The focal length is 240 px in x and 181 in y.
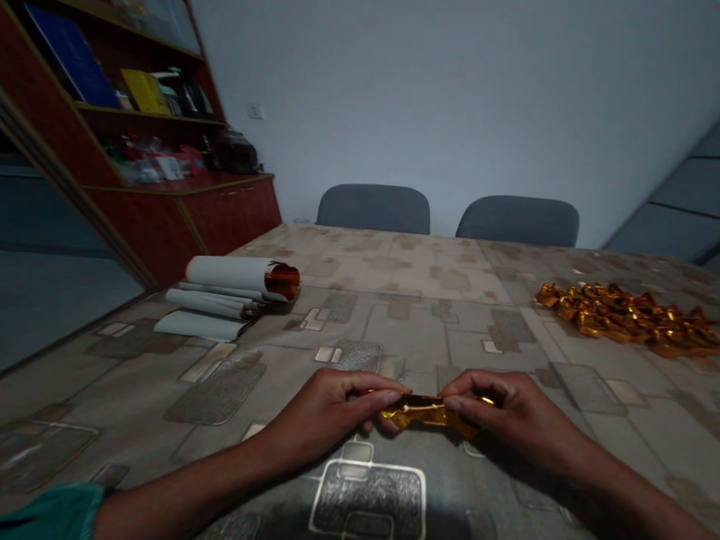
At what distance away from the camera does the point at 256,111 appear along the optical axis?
148.3 centimetres

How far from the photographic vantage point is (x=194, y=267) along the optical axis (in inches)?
15.13

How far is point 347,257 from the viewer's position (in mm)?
603

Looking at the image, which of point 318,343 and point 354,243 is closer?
point 318,343

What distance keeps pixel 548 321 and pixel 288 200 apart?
5.853 feet

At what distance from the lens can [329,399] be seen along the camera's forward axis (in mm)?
205

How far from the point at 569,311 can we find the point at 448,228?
113.6 centimetres

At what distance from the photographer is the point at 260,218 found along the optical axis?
5.395 ft

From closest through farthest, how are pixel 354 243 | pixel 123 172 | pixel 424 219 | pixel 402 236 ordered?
pixel 354 243 → pixel 402 236 → pixel 424 219 → pixel 123 172

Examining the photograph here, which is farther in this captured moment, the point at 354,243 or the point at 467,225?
the point at 467,225

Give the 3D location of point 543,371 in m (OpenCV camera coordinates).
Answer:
(0.252, 0.185, 0.295)

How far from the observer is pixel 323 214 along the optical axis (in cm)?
86.5

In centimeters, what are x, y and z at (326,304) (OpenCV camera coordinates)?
(-5.8, 8.1, 43.6)

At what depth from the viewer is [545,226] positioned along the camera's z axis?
2.307 ft

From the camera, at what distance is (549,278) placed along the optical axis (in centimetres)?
51.6

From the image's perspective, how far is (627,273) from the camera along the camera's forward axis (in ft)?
1.757

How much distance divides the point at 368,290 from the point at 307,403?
29.2 centimetres

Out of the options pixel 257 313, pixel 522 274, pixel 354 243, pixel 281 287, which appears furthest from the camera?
pixel 354 243

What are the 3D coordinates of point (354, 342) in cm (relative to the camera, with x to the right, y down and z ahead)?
(-0.7, 14.0, 35.2)

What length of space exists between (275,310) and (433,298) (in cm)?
28.0

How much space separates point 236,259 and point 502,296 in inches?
19.14

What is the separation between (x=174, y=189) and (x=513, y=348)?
170.7cm

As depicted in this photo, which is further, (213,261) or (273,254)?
(273,254)
